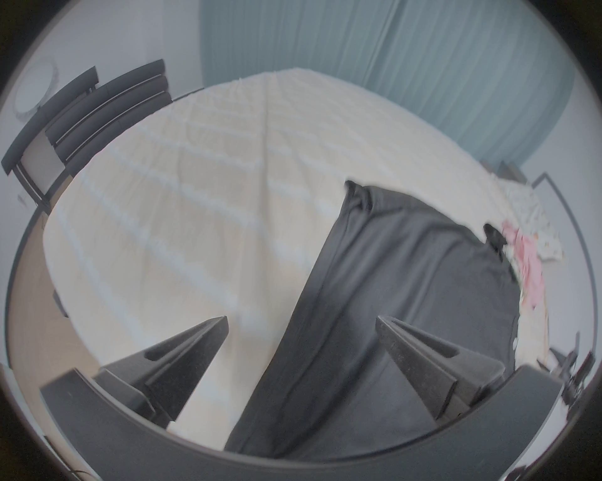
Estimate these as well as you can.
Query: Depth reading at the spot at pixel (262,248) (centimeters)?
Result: 15.9 centimetres
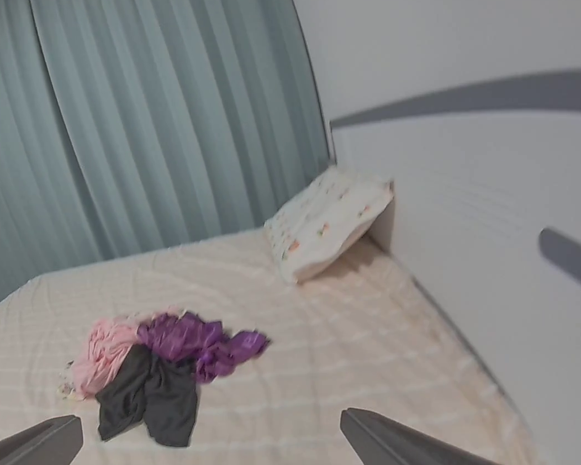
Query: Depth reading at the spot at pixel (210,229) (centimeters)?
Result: 178.1 centimetres
